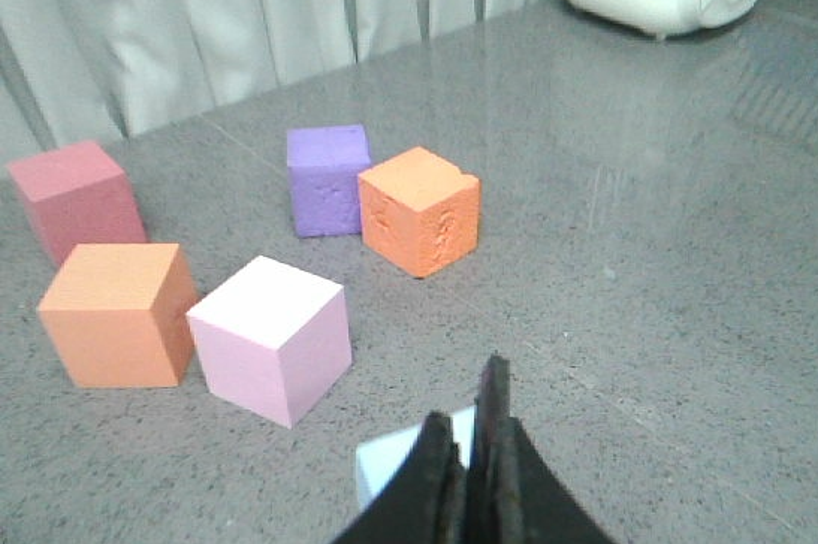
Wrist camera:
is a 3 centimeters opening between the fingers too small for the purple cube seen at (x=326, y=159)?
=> yes
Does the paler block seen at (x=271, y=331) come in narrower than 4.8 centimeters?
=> no
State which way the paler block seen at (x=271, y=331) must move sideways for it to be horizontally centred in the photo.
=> right
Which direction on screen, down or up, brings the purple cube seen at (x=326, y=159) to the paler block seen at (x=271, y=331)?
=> down
